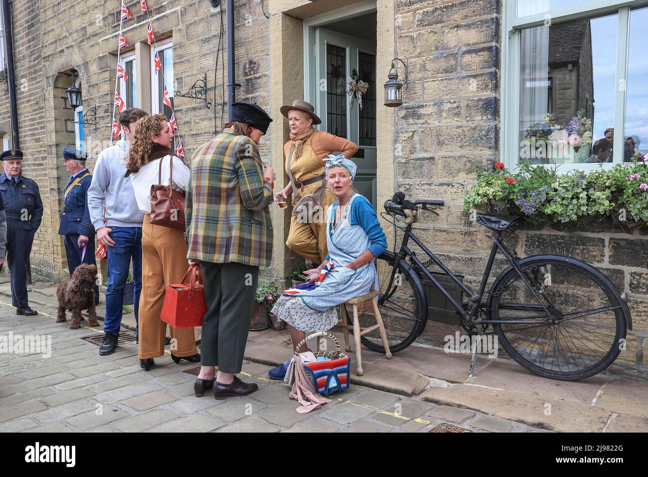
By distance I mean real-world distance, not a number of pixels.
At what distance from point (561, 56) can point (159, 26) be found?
205 inches

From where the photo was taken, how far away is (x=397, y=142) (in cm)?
493

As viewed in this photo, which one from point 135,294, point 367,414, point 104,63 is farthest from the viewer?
point 104,63

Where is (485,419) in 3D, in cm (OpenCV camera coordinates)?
(97, 109, 330)

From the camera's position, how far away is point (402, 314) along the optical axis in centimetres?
483

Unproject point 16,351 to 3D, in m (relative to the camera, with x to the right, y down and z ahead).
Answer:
(-2.85, 1.05, 5.10)

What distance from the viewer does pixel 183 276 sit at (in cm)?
435

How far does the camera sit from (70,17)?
358 inches

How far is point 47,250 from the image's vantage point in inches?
395

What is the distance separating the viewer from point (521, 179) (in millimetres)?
4094

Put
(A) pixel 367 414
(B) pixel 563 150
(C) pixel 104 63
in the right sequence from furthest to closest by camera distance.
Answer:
(C) pixel 104 63 > (B) pixel 563 150 > (A) pixel 367 414

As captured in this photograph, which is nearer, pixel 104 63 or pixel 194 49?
pixel 194 49

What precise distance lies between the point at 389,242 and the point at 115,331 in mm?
2628

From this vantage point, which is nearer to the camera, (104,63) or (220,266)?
(220,266)

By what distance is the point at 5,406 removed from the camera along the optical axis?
373 cm

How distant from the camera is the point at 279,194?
492cm

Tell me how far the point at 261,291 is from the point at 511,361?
2.59 m

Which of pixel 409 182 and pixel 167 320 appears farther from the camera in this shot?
pixel 409 182

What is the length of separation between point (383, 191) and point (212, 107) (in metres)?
2.68

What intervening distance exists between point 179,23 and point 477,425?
5.99 m

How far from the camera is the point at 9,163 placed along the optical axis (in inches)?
271

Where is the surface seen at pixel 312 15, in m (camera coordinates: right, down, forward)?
(-0.12, -2.37, 5.84)

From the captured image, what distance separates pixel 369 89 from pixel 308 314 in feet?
12.6
